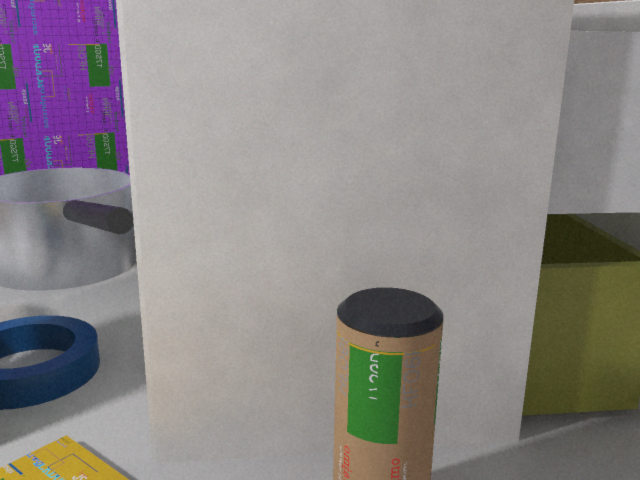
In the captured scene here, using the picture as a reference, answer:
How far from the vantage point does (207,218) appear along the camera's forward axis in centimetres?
36.8

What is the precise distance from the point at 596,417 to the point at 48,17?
103.9 cm

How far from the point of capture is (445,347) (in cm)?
41.2

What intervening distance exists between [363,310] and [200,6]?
0.575 feet

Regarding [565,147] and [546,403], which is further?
[546,403]

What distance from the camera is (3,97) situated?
3.603 ft

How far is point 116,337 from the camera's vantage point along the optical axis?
0.58m

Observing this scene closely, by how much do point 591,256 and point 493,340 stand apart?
0.14 metres

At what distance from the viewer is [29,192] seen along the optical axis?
79.1 cm

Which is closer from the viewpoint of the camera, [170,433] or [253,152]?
[253,152]

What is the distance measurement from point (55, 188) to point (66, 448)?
0.47 metres

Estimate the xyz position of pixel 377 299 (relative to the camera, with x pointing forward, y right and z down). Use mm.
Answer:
(330, 29, 30)

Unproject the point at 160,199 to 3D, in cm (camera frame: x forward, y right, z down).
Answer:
(36.2, -8.9, -2.3)

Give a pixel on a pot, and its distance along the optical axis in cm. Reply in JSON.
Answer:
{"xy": [56, 239], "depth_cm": 66.5}

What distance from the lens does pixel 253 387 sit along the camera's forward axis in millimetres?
405

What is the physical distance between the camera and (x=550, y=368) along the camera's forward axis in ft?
1.46

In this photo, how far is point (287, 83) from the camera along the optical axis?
1.149ft

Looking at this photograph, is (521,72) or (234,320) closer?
(521,72)
